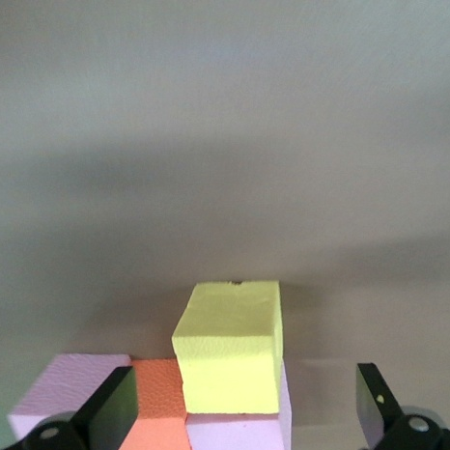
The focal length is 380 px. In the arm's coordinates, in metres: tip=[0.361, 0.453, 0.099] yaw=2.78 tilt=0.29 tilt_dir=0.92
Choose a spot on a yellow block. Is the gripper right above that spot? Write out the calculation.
Yellow block: pixel (228, 335)
Going straight down, the gripper lands at: (267, 263)
Gap right in the image ≈ -0.017 m
Gap up in the image ≈ -0.014 m
Image right, in the arm's axes = (cos(yaw), sin(yaw)) = (cos(2.78), sin(2.78)) = (-0.935, 0.354)
Image up, in the arm's axes = (-sin(yaw), cos(yaw)) = (-0.354, -0.935)
Move = gap right * image right + gap up * image up = -0.017 * (-0.935, 0.354) + (-0.014) * (-0.354, -0.935) = (0.021, 0.007) m
Goal = tip + move = (0.361, 0.453) + (0.021, 0.007) = (0.382, 0.460) m
Length of the move = sqrt(0.021^2 + 0.007^2) = 0.022 m
Lined up (within 0.02 m)? 0.022 >= 0.02, so no
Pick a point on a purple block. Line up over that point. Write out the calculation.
Purple block: pixel (70, 380)
Going straight down, the gripper lands at: (267, 263)
Gap right in the image ≈ -0.143 m
Gap up in the image ≈ -0.084 m
Image right, in the arm's axes = (cos(yaw), sin(yaw)) = (cos(2.78), sin(2.78)) = (-0.935, 0.354)
Image up, in the arm's axes = (-sin(yaw), cos(yaw)) = (-0.354, -0.935)
Move = gap right * image right + gap up * image up = -0.143 * (-0.935, 0.354) + (-0.084) * (-0.354, -0.935) = (0.163, 0.028) m
Goal = tip + move = (0.361, 0.453) + (0.163, 0.028) = (0.524, 0.481) m
Length of the move = sqrt(0.163^2 + 0.028^2) = 0.165 m
Lined up already (within 0.02 m)? 0.165 >= 0.02, so no
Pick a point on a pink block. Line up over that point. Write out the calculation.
Pink block: pixel (222, 438)
Going straight down, the gripper lands at: (267, 263)
Gap right in the image ≈ -0.026 m
Gap up in the image ≈ -0.101 m
Image right, in the arm's axes = (cos(yaw), sin(yaw)) = (cos(2.78), sin(2.78)) = (-0.935, 0.354)
Image up, in the arm's axes = (-sin(yaw), cos(yaw)) = (-0.354, -0.935)
Move = gap right * image right + gap up * image up = -0.026 * (-0.935, 0.354) + (-0.101) * (-0.354, -0.935) = (0.060, 0.085) m
Goal = tip + move = (0.361, 0.453) + (0.060, 0.085) = (0.421, 0.538) m
Length of the move = sqrt(0.060^2 + 0.085^2) = 0.104 m
Lined up already (within 0.02 m)? 0.104 >= 0.02, so no
